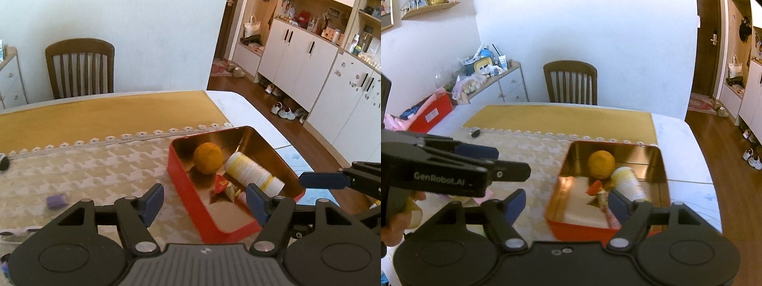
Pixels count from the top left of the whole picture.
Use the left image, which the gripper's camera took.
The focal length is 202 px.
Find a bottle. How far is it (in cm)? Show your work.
Location: (251, 172)
Edges: (246, 186), (260, 166)
Size in the image = √((260 − 246)² + (186 − 166)²) = 24 px
True size ≈ 4.2 cm
Distance = focal length × true size / size in the image = 202 × 4.2 / 24 = 35.4 cm
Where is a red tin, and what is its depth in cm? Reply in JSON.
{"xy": [191, 197], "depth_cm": 27.5}
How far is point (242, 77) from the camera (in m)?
2.792
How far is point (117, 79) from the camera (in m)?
1.117
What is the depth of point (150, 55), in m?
1.115
